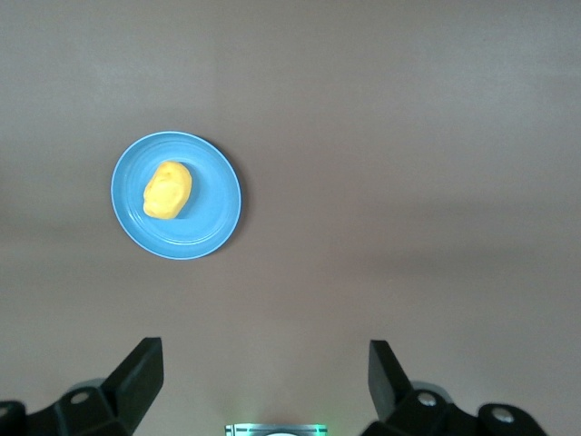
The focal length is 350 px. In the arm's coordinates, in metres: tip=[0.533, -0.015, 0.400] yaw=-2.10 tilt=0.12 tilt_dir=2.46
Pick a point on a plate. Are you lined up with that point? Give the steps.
Plate: at (206, 222)
Where the gripper would land: (287, 198)
Offset right in the picture: about -0.130 m
Offset up in the picture: about -0.035 m
Picture right, in the arm's axes = (cos(yaw), sin(yaw)) = (cos(-2.10), sin(-2.10)) = (-0.505, -0.863)
Picture up, in the arm's axes = (-sin(yaw), cos(yaw)) = (0.863, -0.505)
Move = offset right * picture right + offset up * picture up = -0.130 * (-0.505, -0.863) + (-0.035) * (0.863, -0.505) = (0.035, 0.130) m
Goal = tip + move = (0.533, -0.015) + (0.035, 0.130) = (0.568, 0.115) m
Length of the move = sqrt(0.035^2 + 0.130^2) = 0.135 m
Lined up (within 0.02 m)? 0.135 >= 0.02, so no
